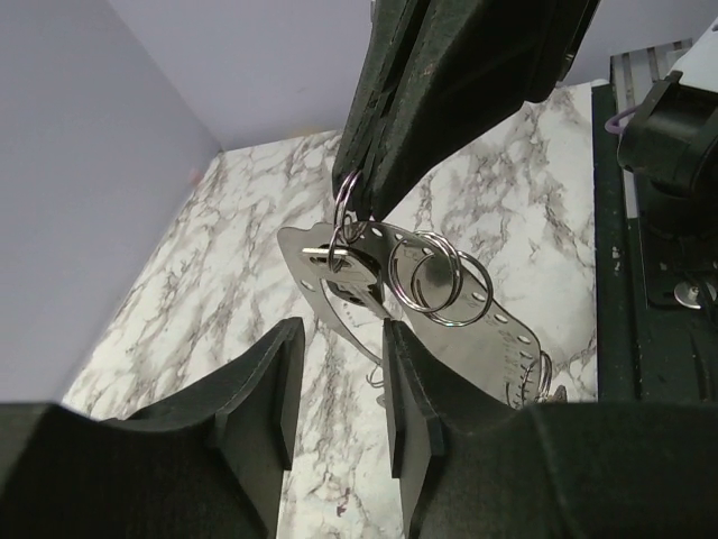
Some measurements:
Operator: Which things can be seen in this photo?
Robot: A flat metal piece with holes, several metal rings, dark gripper parts and a marble-patterned surface are in view.
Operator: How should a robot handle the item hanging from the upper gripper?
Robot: Grip the flat metal part gently but firmly, and avoid snagging or tugging on the loose rings.
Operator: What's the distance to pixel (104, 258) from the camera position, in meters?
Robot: about 0.723 meters
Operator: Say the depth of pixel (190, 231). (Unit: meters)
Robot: about 0.784 meters
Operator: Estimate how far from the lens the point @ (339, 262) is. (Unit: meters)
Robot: about 0.139 meters
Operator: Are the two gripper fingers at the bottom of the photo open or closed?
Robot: They are open, with a gap between them.
